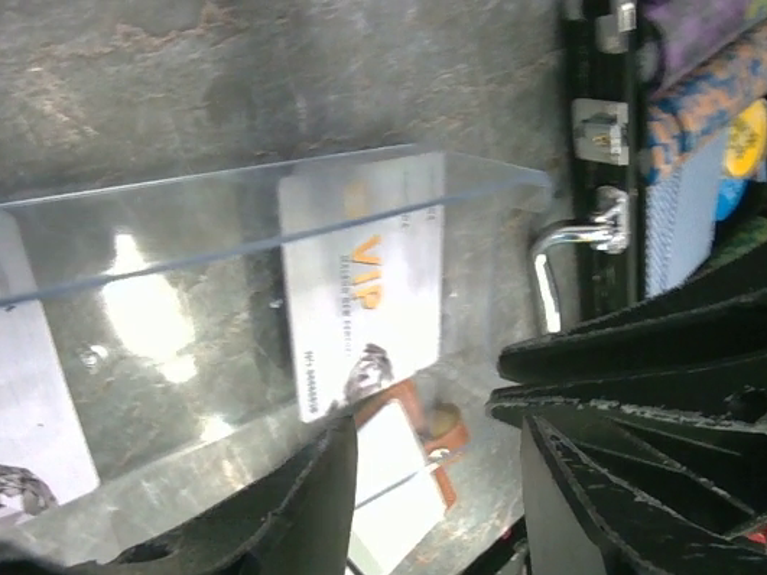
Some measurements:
Q1. What is the separation between the fingertips and the white credit card at (361, 273)?
A1. 8.7 centimetres

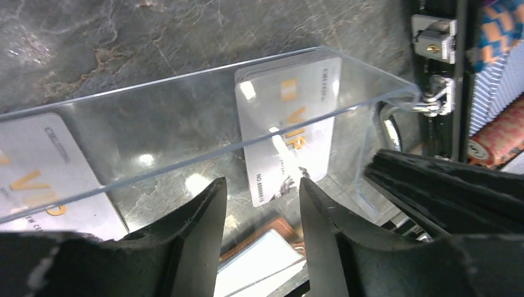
Q2. What is the separation between the fingertips and the thin whitish credit card at (46, 172)?
A2. 10.3 centimetres

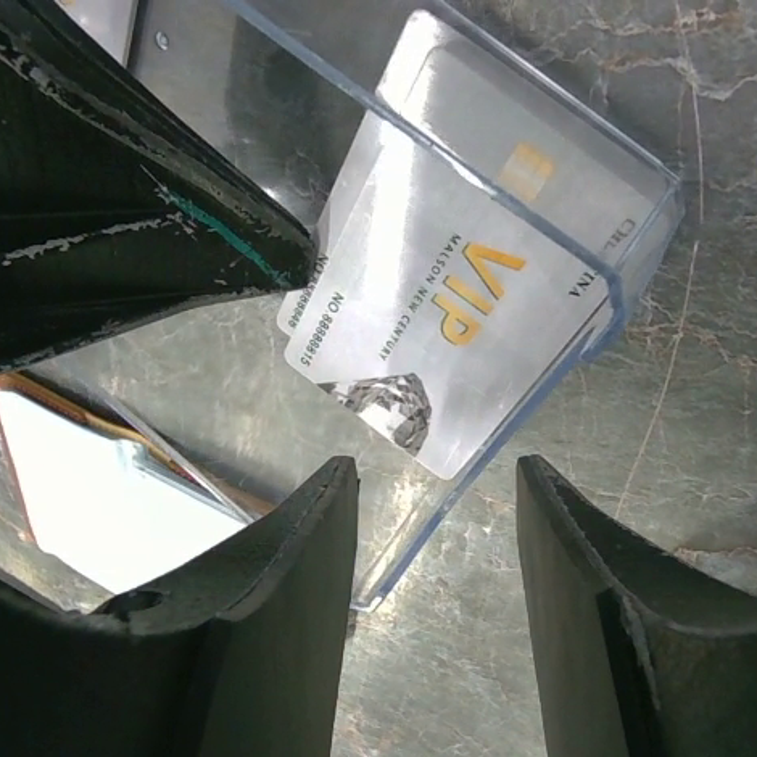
Q3. What is the separation between the fingertips and the thin whitish credit card?
A3. 3.5 centimetres

